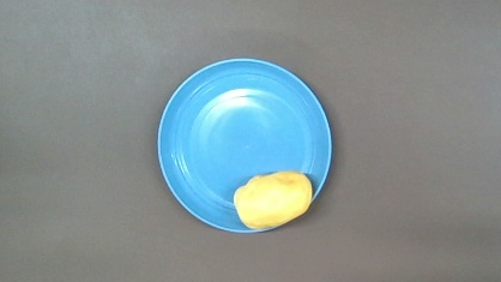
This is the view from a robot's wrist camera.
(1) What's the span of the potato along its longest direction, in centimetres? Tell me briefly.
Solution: Around 8.7 cm, longest side.
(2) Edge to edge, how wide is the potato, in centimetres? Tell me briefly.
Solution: I'd put it at 5.6 cm.
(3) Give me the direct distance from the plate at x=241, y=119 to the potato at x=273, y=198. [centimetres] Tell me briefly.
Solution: ~10.8 cm
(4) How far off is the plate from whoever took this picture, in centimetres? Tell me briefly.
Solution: 54.9 cm from the camera.
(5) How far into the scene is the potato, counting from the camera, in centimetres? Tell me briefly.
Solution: About 51.2 cm from the camera.
